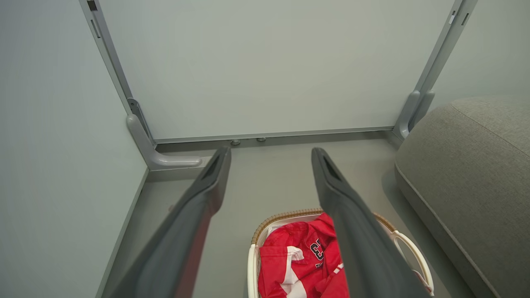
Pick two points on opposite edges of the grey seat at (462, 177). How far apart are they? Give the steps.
Real size: about 40.1 cm
Edges: (462, 99), (462, 275)
Apparent size = 275 - 99 = 176 px
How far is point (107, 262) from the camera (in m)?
0.381
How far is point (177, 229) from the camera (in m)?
0.061
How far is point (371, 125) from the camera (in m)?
0.804
